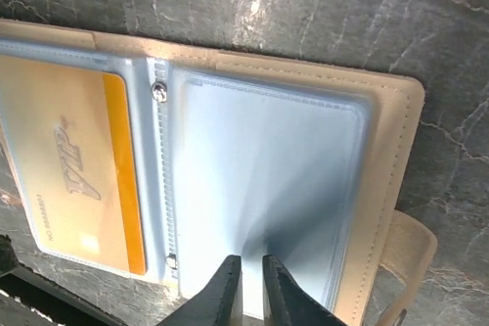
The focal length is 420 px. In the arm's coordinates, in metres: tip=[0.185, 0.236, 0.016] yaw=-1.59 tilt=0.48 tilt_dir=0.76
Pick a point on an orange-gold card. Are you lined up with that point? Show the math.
Orange-gold card: pixel (62, 103)
Spot straight below the gripper: (259, 253)
Gap right in the picture: about -0.071 m
Gap up in the picture: about 0.050 m
Picture right, in the arm's axes = (cos(yaw), sin(yaw)) = (cos(-1.59), sin(-1.59)) = (-0.019, -1.000)
Picture up, in the arm's axes = (-sin(yaw), cos(yaw)) = (1.000, -0.019)
Move = gap right * picture right + gap up * picture up = -0.071 * (-0.019, -1.000) + 0.050 * (1.000, -0.019) = (0.051, 0.070) m
New position = tip + move = (0.185, 0.236) + (0.051, 0.070) = (0.236, 0.306) m
Distance to move = sqrt(0.051^2 + 0.070^2) = 0.087 m
Lined up (within 0.02 m)? 0.087 >= 0.02, so no
